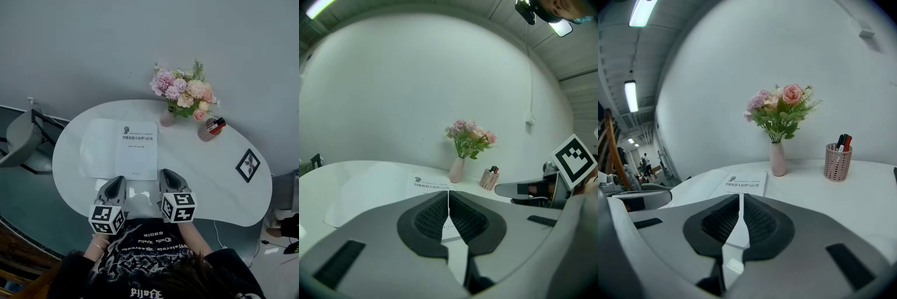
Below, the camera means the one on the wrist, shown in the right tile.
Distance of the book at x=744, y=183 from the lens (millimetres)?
Roughly 303 millimetres
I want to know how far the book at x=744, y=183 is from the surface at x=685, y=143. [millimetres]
Roughly 1059 millimetres
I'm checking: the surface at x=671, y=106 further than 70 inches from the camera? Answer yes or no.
No
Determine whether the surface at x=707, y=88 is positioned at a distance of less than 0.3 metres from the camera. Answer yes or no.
No
